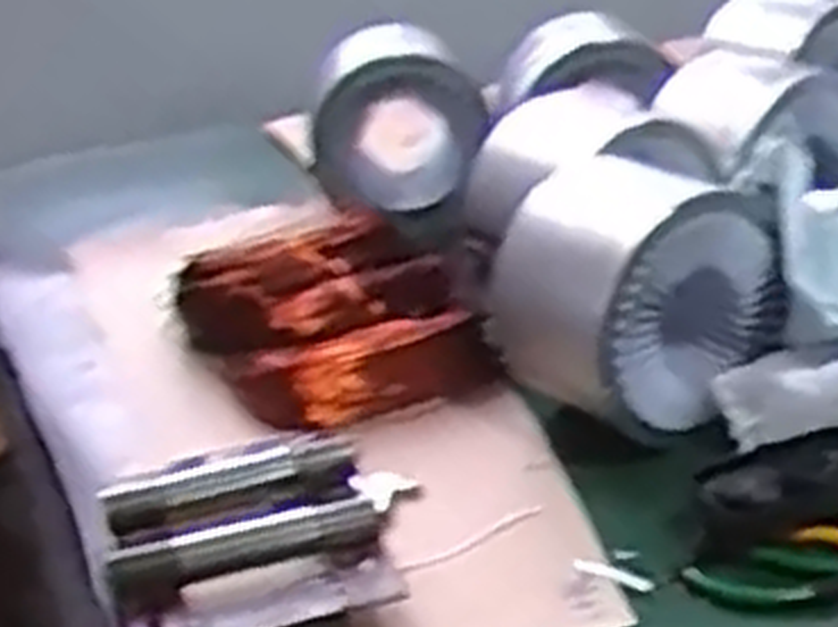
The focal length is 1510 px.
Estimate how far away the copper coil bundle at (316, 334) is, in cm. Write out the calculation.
Edge pixels: (192, 346), (451, 278)
Real size ≈ 18.7 cm
Apparent size = √((451 − 192)² + (346 − 278)²) = 268 px
Distance from the camera = focal length × real size / apparent size = 1510 × 18.7 / 268 = 105.4 cm
